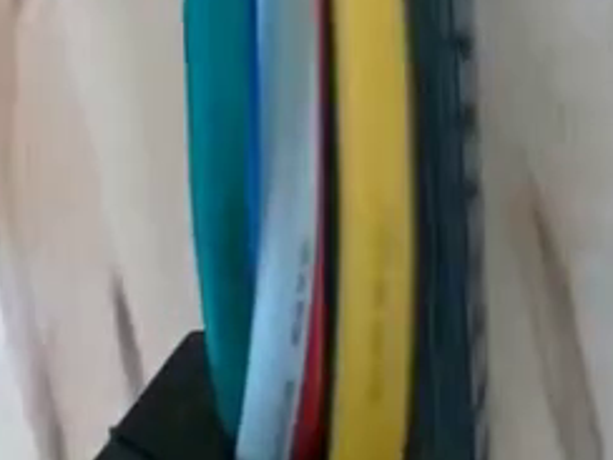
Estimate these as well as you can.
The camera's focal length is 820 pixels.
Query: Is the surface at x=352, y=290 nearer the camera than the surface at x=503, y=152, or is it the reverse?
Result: The surface at x=352, y=290
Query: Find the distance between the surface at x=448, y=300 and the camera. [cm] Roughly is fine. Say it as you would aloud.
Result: Twenty centimetres
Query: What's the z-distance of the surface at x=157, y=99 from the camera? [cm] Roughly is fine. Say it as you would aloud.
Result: Twenty-two centimetres
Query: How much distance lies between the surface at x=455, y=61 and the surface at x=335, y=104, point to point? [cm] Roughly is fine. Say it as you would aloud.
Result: Thirteen centimetres
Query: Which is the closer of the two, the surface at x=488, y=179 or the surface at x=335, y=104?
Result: The surface at x=335, y=104
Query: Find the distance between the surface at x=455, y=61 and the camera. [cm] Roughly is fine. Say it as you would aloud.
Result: Nineteen centimetres
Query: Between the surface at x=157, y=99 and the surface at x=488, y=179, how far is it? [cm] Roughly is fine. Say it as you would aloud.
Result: Nine centimetres
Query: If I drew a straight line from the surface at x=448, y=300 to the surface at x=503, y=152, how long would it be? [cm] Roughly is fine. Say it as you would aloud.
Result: Four centimetres
